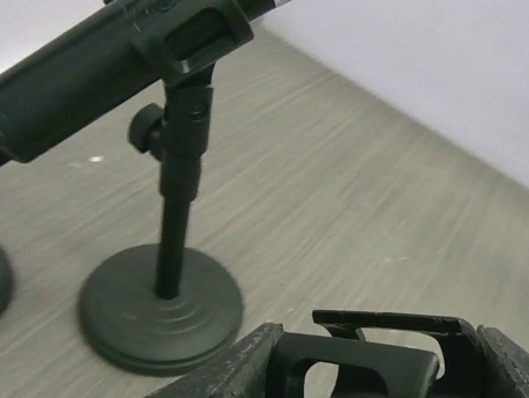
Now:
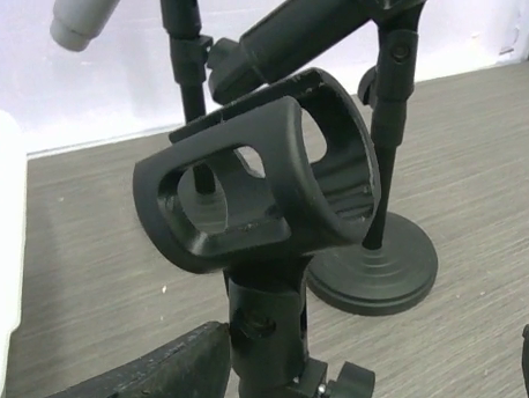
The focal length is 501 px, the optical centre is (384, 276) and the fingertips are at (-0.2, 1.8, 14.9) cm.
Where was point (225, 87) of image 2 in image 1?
out of view
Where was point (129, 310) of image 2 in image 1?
out of view
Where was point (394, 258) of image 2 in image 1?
[198, 302]
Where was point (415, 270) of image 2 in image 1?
[224, 309]
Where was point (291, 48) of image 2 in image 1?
[56, 119]
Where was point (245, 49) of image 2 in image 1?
out of view
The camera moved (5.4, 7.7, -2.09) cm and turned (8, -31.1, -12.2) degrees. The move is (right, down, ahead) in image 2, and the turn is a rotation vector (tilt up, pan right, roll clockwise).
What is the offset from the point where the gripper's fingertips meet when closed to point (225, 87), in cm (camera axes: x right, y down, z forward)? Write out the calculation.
Match in image 1: out of view, so can't triangulate
Depth by eye: about 28.7 cm
Right of the camera = (x - centre x) * depth / focal length = (225 - 384) * 28.7 / 501 = -9.1 cm
Down from the camera = (y - centre y) * depth / focal length = (87 - 276) * 28.7 / 501 = -10.8 cm
Offset = (right, down, depth) - fingertips = (-9.1, -10.8, 28.7) - (-0.2, 1.8, 14.9) = (-8.9, -12.6, 13.8) cm
Is that point where the fingertips would close? no
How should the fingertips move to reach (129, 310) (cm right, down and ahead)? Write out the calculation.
Match in image 1: out of view, so can't triangulate
Depth by eye: about 35.1 cm
Right of the camera = (x - centre x) * depth / focal length = (129 - 384) * 35.1 / 501 = -17.9 cm
Down from the camera = (y - centre y) * depth / focal length = (310 - 276) * 35.1 / 501 = 2.4 cm
Offset = (right, down, depth) - fingertips = (-17.9, 2.4, 35.1) - (-0.2, 1.8, 14.9) = (-17.7, 0.6, 20.2) cm
Is that point where the fingertips would close? no
